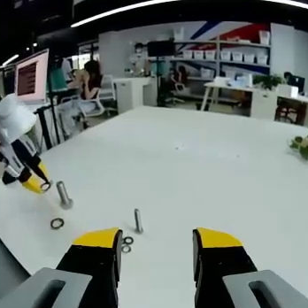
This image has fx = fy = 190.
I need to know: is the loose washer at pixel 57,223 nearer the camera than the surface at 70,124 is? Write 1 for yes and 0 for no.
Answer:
1
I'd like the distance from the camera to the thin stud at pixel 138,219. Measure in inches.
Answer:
12.8 in
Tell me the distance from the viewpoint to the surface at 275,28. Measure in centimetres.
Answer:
330.5 cm
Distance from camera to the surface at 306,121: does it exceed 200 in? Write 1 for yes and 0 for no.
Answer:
0
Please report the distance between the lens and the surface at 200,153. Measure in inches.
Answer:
25.1 in
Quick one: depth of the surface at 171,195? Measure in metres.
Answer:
0.443 m
